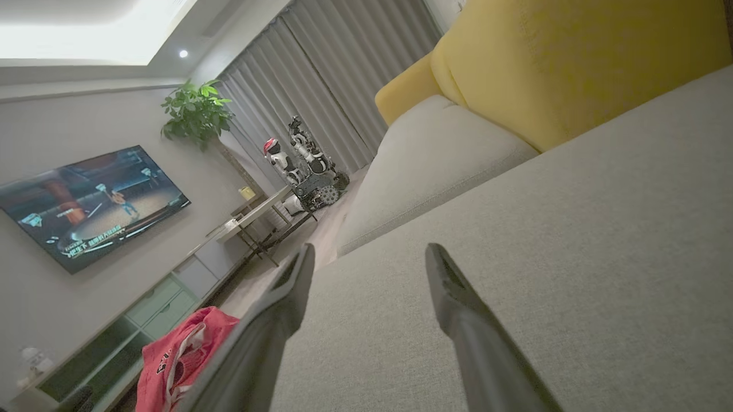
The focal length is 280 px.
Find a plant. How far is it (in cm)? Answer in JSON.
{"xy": [198, 109], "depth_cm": 313.3}
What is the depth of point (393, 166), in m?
1.00
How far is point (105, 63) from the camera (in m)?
2.39
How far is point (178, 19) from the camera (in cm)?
260.4
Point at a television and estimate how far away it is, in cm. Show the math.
Position in the image: (92, 201)
Edge pixels: (70, 164), (119, 246)
Size in pixels = sqrt((119 - 70)^2 + (246 - 164)^2) = 96 px
Actual size: about 73.9 cm
Distance = focal length * actual size / size in pixels = 280 * 73.9 / 96 = 215.5 cm
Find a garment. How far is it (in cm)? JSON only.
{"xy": [182, 355], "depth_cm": 44.3}
